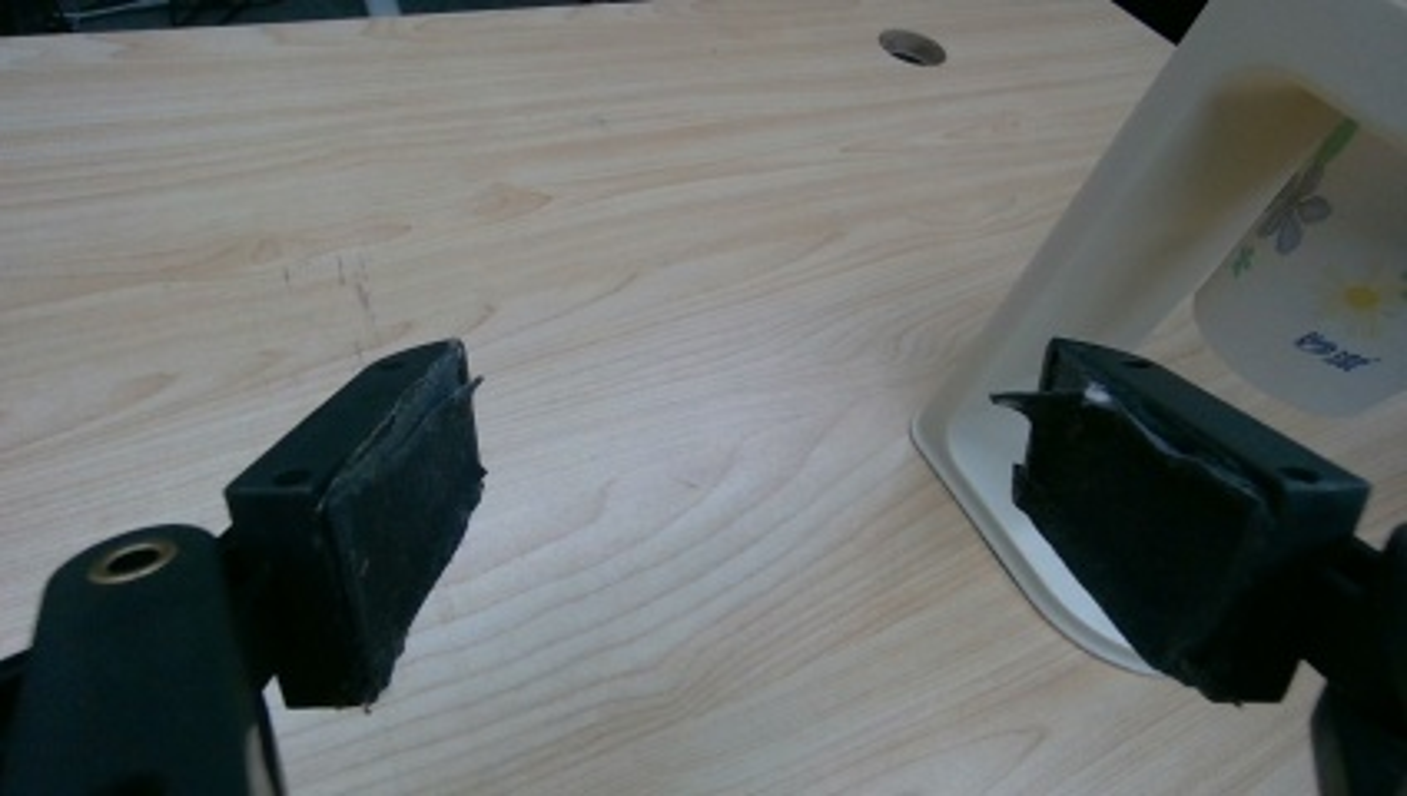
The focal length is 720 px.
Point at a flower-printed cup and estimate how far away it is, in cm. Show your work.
Location: (1329, 300)
Endpoints: (1300, 167), (1300, 406)
Apparent size = 406 − 167 = 239 px
Real size ≈ 6.2 cm
Distance = focal length × real size ÷ apparent size = 720 × 6.2 ÷ 239 = 18.7 cm
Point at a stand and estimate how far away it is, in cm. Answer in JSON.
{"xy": [1100, 250], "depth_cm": 20.9}
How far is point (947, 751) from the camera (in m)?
0.22
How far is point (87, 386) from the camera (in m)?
0.25
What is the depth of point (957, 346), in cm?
33.1
